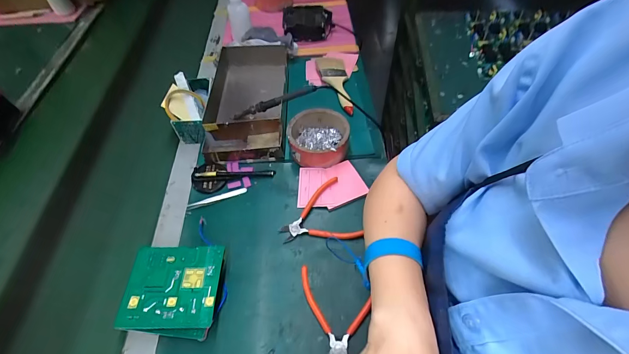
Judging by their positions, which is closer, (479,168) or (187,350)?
(479,168)

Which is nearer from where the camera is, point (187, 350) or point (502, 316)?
point (502, 316)

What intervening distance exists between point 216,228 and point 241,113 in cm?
26.5

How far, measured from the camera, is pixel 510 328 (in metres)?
0.21

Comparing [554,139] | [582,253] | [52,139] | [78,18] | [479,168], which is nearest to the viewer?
[582,253]

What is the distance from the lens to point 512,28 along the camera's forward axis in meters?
0.98

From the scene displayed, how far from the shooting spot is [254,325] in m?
0.45

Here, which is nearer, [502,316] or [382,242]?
[502,316]

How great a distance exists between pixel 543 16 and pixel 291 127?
979mm

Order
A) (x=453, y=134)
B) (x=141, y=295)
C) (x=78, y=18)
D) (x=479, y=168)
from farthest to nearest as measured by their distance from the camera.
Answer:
(x=78, y=18) → (x=141, y=295) → (x=453, y=134) → (x=479, y=168)

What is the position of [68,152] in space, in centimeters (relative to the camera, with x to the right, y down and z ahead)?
(-53.0, -5.3, 66.6)

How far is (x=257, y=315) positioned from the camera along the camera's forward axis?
46.2 cm

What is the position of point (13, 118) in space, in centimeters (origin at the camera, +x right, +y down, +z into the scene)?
(-70.4, -13.6, 72.3)

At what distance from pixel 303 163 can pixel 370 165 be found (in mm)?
135

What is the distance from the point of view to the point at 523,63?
0.704 ft

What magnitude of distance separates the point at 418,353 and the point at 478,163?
0.491ft

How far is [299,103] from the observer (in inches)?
26.24

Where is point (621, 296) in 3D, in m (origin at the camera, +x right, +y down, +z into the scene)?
(0.156, 0.061, 0.157)

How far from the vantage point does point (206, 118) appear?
2.169ft

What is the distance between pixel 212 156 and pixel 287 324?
33.9 centimetres

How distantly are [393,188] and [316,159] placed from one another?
0.26 meters

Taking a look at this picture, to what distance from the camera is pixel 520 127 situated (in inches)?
8.80

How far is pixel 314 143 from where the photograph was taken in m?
0.64
